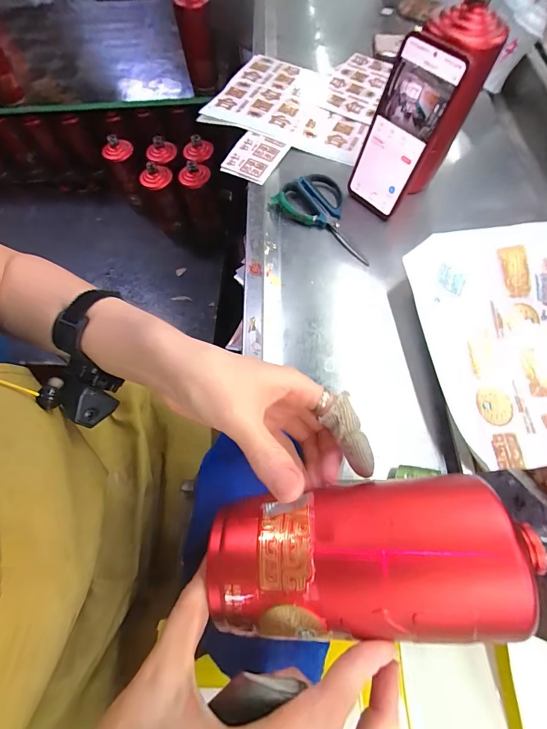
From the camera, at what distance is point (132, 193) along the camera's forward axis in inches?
36.10

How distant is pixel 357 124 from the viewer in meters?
0.545

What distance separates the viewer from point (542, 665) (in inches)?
9.77

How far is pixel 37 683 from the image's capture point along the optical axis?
165mm

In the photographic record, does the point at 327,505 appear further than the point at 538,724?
No

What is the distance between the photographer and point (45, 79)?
36.57 inches

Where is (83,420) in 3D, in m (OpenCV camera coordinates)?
(-0.153, 0.045, 0.264)

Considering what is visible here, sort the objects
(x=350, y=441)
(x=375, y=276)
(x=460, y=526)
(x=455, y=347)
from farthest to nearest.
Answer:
(x=375, y=276) → (x=455, y=347) → (x=350, y=441) → (x=460, y=526)

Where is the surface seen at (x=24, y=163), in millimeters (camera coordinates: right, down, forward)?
(-814, -656, 1071)

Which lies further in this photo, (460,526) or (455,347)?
(455,347)

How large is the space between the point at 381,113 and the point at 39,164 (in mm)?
1176

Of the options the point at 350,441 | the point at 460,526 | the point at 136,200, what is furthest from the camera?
the point at 136,200

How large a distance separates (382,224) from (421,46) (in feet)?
0.580

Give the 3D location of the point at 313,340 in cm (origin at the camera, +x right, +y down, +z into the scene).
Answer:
(4.6, -2.8, 37.3)

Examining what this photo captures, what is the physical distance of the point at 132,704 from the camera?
152mm

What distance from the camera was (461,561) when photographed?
0.177 m

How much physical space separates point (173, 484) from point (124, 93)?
4.309 ft

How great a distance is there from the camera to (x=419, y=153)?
38.4 centimetres

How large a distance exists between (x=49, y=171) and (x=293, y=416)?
1.306 m

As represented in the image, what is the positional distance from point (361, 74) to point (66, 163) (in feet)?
3.083

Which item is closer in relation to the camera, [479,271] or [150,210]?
[479,271]

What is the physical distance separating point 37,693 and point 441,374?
38.8cm
